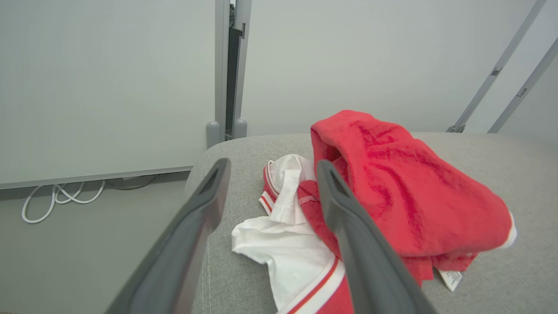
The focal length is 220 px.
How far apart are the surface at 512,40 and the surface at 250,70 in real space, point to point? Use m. ~1.019 m
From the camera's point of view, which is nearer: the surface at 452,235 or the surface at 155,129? the surface at 452,235
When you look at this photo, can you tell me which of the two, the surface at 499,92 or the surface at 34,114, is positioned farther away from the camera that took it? the surface at 499,92
